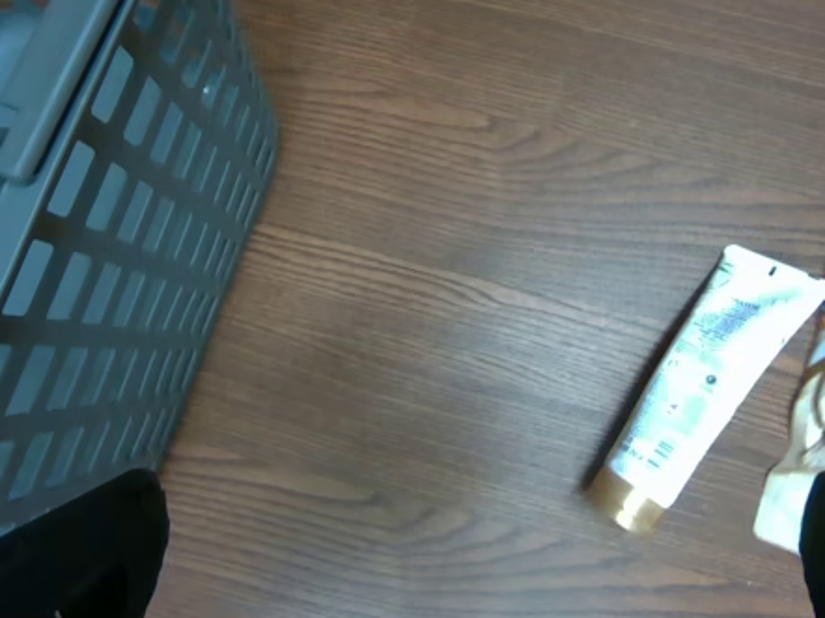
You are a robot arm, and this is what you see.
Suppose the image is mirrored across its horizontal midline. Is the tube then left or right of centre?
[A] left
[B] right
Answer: [B]
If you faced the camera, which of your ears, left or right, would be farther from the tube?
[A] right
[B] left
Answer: [A]
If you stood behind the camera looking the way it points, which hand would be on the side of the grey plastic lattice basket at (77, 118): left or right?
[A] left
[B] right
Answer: [A]
